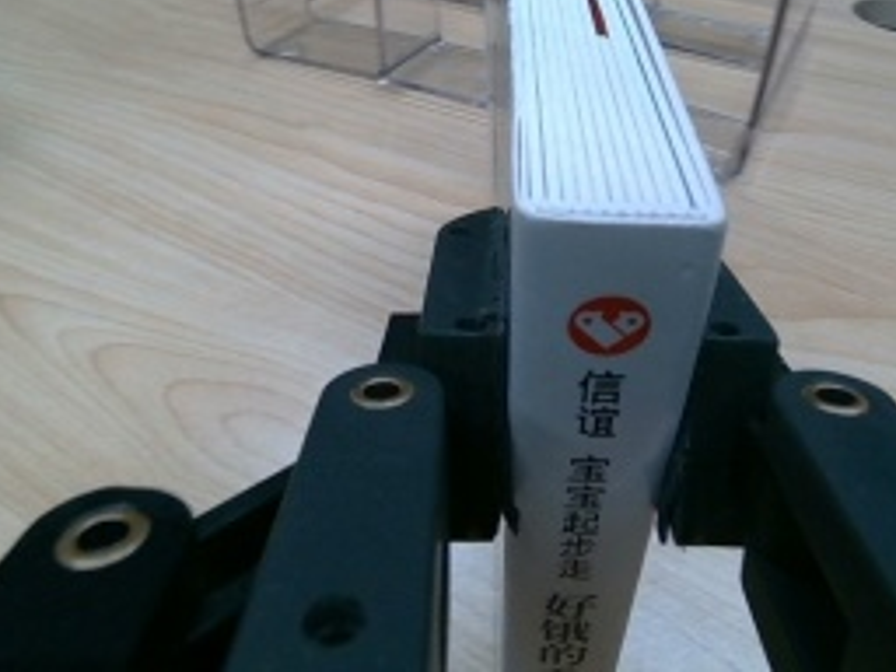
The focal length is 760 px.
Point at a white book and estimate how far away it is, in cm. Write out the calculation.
Pixel: (614, 208)
Edges: (514, 252), (720, 249)
Apparent span = √((720 - 514)² + (252 - 249)²) = 206 px
True span ≈ 1.7 cm
Depth = focal length · true span / apparent span = 760 · 1.7 / 206 = 6.3 cm
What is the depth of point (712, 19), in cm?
40.4
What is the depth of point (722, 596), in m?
0.166
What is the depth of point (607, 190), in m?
0.063
